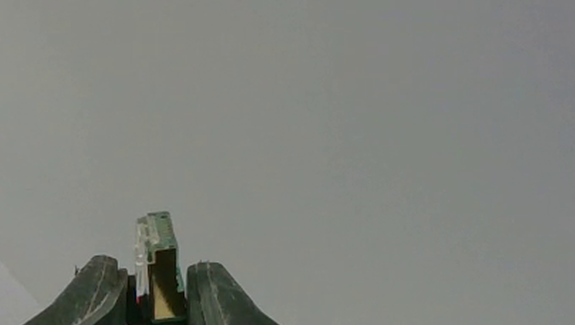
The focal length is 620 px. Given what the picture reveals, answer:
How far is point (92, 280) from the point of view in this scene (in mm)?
114

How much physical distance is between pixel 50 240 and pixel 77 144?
9.27 inches

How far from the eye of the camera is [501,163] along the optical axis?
16.76 inches

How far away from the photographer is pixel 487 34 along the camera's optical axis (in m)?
0.384

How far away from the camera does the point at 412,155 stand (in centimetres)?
45.5

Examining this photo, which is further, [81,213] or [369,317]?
[81,213]

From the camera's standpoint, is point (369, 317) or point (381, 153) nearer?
point (381, 153)

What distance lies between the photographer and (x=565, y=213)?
0.426 metres

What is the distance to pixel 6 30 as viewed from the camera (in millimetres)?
597

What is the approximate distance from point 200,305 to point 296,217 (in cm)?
44.6

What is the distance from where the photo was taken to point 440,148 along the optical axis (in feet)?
1.448

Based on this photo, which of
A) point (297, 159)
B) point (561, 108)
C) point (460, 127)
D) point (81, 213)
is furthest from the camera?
point (81, 213)

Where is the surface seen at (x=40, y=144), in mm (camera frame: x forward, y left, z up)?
(686, 289, 23)

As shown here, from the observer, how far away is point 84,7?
0.527m

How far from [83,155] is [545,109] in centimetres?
45.5

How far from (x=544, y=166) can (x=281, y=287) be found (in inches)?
11.41

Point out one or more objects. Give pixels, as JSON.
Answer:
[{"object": "clear plug", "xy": [156, 264]}]

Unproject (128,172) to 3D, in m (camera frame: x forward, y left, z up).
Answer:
(0.635, 0.168, -0.010)
